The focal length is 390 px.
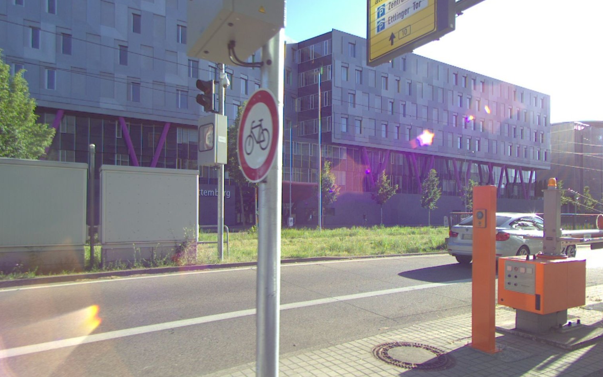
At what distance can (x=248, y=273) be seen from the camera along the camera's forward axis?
27.2ft

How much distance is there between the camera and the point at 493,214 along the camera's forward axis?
401cm

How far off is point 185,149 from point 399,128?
3578 cm

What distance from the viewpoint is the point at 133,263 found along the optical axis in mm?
8423

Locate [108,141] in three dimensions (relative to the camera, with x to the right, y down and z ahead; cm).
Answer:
(-2153, -506, 4304)

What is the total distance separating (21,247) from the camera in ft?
24.9

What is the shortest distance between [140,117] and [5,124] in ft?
95.2

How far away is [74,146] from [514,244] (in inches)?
1707

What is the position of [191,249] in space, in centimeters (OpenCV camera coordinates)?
(-269, 143, 939)

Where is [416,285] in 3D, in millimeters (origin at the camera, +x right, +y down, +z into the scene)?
(2204, 1789, 7458)

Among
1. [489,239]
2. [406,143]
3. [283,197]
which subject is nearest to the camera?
[489,239]

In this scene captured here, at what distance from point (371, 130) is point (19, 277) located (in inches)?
2306

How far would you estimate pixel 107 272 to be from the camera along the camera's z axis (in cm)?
776

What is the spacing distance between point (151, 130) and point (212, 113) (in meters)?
38.7

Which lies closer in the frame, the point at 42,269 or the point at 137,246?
the point at 42,269

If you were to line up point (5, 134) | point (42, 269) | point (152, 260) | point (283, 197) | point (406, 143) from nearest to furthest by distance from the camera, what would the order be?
point (42, 269)
point (152, 260)
point (5, 134)
point (283, 197)
point (406, 143)

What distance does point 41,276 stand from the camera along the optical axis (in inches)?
274

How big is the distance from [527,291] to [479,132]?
80395 millimetres

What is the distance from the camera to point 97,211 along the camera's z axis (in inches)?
331

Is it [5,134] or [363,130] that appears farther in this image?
[363,130]

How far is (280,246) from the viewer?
12657 millimetres

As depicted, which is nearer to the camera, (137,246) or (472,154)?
(137,246)

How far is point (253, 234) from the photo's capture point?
66.5ft
